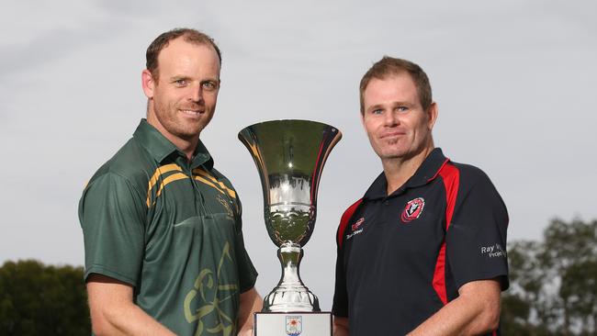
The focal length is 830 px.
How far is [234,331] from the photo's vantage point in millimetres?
5168

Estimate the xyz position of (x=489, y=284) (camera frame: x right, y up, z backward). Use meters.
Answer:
(1.09, -0.66, -4.71)

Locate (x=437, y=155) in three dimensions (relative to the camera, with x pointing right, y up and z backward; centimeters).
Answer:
(88, 8, -524)

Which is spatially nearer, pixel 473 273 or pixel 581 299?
pixel 473 273

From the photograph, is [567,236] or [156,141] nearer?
[156,141]

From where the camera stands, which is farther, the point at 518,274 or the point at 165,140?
the point at 518,274

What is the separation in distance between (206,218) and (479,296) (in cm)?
167

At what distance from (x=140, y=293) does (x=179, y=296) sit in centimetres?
23

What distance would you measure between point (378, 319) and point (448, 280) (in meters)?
0.48

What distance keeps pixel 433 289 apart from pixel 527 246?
54985mm

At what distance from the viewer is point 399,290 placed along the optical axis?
4.91 meters

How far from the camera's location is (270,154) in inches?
211

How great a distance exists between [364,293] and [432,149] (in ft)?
3.48

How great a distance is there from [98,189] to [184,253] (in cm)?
61

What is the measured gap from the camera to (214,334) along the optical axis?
195 inches

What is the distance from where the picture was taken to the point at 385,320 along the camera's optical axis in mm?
4922

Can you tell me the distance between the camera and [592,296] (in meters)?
51.7

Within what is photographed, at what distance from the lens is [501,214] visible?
487 centimetres

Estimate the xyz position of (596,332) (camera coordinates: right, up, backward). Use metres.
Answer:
(18.57, -10.27, -51.66)

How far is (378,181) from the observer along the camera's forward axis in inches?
221

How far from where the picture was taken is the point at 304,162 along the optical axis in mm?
5324
